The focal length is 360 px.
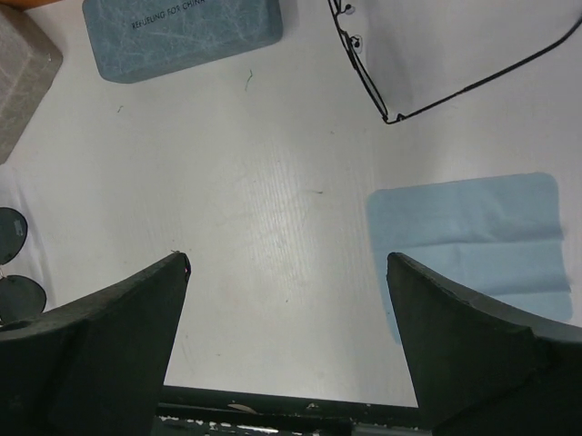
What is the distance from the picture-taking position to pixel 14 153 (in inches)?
15.43

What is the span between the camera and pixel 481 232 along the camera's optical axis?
27.2 cm

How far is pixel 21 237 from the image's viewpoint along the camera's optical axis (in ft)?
1.320

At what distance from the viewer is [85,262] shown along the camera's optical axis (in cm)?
39.9

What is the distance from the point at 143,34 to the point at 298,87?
0.130m

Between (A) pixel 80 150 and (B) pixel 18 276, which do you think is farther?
(B) pixel 18 276

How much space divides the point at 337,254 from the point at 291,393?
16.0 centimetres

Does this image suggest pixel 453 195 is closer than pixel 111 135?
Yes

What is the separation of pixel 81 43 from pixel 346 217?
0.299m

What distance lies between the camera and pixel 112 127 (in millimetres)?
346

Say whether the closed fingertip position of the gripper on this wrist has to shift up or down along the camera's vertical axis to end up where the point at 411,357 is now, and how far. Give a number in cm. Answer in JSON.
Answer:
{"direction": "down", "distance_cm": 3.1}

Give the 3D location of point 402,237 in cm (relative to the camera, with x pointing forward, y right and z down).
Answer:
(29.0, 9.1, 1.5)

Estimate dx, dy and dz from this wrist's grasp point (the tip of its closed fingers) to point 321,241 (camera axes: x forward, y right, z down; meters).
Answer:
(0.161, 0.028, 0.002)

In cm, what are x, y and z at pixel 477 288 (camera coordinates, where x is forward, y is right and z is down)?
(28.2, 14.9, 5.5)

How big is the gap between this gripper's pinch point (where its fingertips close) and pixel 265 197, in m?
0.172

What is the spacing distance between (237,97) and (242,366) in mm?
266

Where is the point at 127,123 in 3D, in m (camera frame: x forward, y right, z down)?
(0.340, -0.157, -0.093)

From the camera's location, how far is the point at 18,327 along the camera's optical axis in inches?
2.90

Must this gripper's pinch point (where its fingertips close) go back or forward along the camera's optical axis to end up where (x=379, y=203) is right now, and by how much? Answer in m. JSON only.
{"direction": "forward", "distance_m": 0.140}

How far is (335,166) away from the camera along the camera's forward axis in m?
0.293

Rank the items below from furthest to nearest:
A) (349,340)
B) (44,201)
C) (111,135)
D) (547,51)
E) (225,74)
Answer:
1. (44,201)
2. (111,135)
3. (349,340)
4. (225,74)
5. (547,51)

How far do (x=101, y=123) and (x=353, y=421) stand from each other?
39.2cm

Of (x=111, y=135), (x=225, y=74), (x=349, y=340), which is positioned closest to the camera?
(x=225, y=74)

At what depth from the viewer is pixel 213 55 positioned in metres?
0.285

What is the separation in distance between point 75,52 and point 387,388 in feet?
1.430

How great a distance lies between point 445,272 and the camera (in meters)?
0.286
